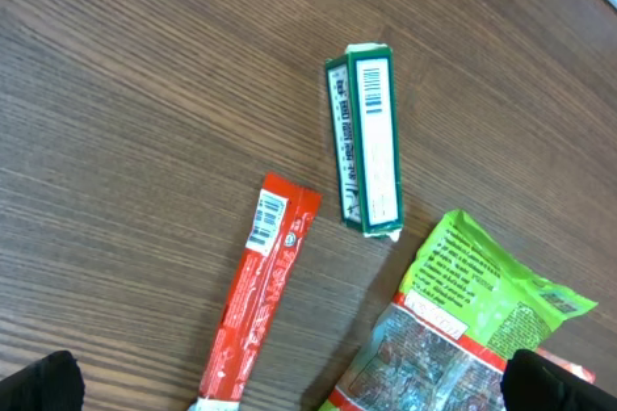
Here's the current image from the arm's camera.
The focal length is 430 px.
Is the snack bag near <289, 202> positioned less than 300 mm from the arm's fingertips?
Yes.
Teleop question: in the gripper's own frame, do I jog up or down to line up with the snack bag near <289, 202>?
Down.
